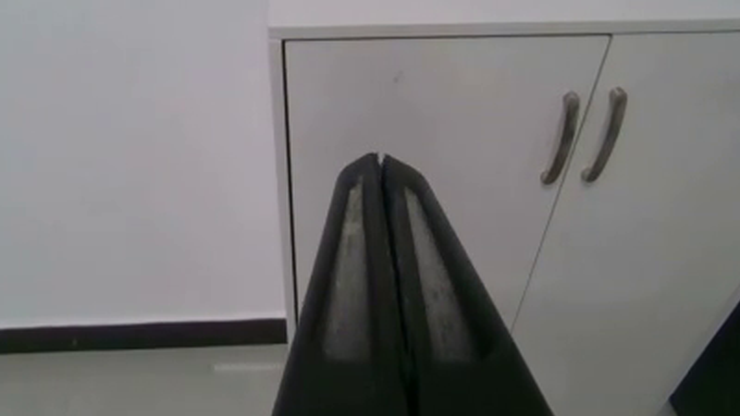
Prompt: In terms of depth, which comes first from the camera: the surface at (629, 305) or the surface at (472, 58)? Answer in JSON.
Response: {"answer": "surface at (472, 58)"}

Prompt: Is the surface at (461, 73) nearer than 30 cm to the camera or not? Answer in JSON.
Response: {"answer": false}

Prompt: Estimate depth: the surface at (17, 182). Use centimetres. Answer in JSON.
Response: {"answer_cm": 89.5}

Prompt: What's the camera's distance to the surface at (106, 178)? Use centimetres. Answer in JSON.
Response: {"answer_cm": 90.9}

